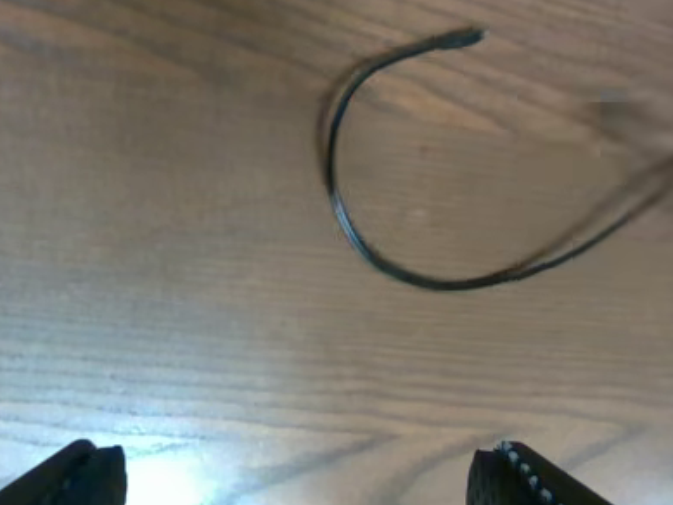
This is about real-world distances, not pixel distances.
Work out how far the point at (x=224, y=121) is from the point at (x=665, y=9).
~12.1 inches
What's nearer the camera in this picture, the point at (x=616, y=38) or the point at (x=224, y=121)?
the point at (x=224, y=121)
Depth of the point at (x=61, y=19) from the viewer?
~9.9 inches
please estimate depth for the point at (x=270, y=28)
~11.4 inches
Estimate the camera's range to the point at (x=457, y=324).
~13.2 inches
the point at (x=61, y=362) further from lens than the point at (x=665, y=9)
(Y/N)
N
